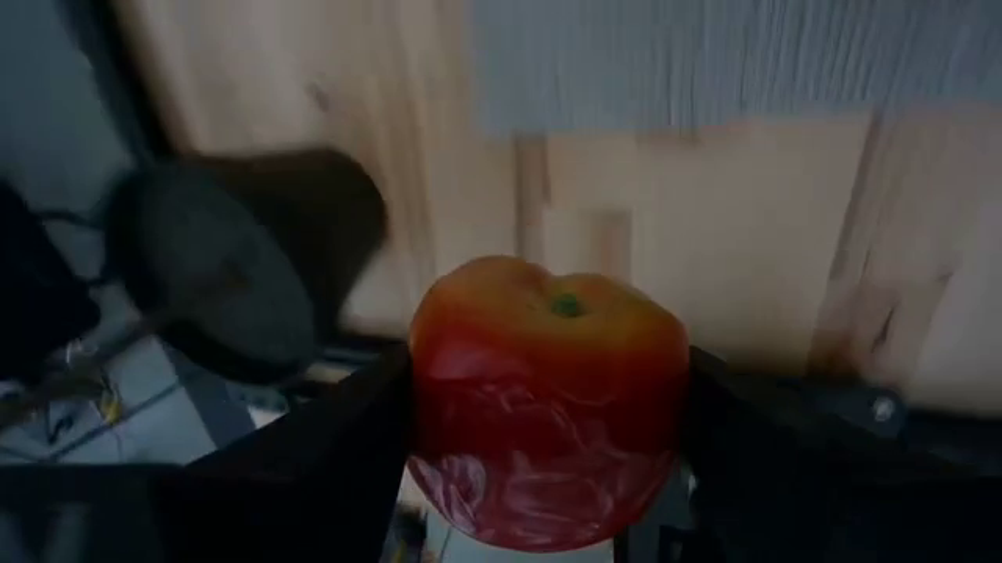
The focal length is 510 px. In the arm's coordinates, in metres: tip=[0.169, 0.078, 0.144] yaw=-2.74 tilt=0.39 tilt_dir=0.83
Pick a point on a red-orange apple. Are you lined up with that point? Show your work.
Red-orange apple: at (547, 390)
Spot straight below the gripper: (552, 374)
Offset right in the picture ≈ 0.005 m
Offset up in the picture ≈ 0.015 m (measured parallel to the ground, though from here the point appears below the landing spot)
Picture right, in the arm's axes = (cos(yaw), sin(yaw)) = (cos(-2.74), sin(-2.74)) = (-0.920, -0.391)
Picture up, in the arm's axes = (-sin(yaw), cos(yaw)) = (0.391, -0.920)
Move = offset right × picture right + offset up × picture up = 0.005 × (-0.920, -0.391) + 0.015 × (0.391, -0.920) = (0.001, -0.016) m
New position = tip + move = (0.169, 0.078) + (0.001, -0.016) = (0.170, 0.062) m
Distance to move = √(0.001² + (-0.016)²) = 0.016 m
Lined up (within 0.02 m)? 0.016 < 0.02, so yes
